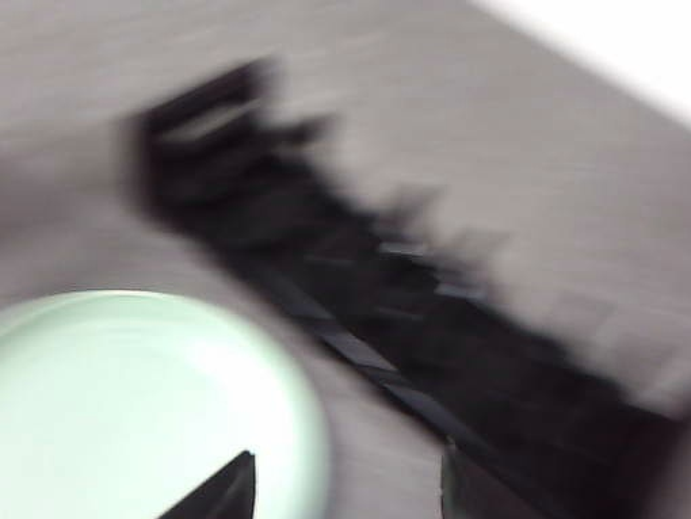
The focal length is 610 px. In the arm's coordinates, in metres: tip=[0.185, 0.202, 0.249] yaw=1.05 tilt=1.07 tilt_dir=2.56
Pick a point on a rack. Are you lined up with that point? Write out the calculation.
Rack: at (417, 325)
Where the gripper would land if lowered vertically: below the image
Offset right in the image ~ 0.070 m
Offset up in the image ~ 0.207 m
Image right, in the arm's axes = (cos(yaw), sin(yaw)) = (cos(1.05), sin(1.05)) = (0.498, 0.867)
Image up, in the arm's axes = (-sin(yaw), cos(yaw)) = (-0.867, 0.498)
Move = offset right * image right + offset up * image up = 0.070 * (0.498, 0.867) + 0.207 * (-0.867, 0.498) = (-0.145, 0.164) m
New position = tip + move = (0.185, 0.202) + (-0.145, 0.164) = (0.040, 0.366) m
Length of the move = sqrt((-0.145)**2 + 0.164**2) = 0.219 m
Lined up (within 0.02 m)? 0.219 >= 0.02, so no
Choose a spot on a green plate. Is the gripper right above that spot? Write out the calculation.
Green plate: at (106, 434)
Where the gripper would land if lowered vertically: below the image
Offset right in the image ~ -0.113 m
Offset up in the image ~ 0.117 m
Image right, in the arm's axes = (cos(yaw), sin(yaw)) = (cos(1.05), sin(1.05)) = (0.498, 0.867)
Image up, in the arm's axes = (-sin(yaw), cos(yaw)) = (-0.867, 0.498)
Move = offset right * image right + offset up * image up = -0.113 * (0.498, 0.867) + 0.117 * (-0.867, 0.498) = (-0.158, -0.040) m
New position = tip + move = (0.185, 0.202) + (-0.158, -0.040) = (0.027, 0.162) m
Length of the move = sqrt((-0.158)**2 + (-0.040)**2) = 0.163 m
Lined up (within 0.02 m)? 0.163 >= 0.02, so no
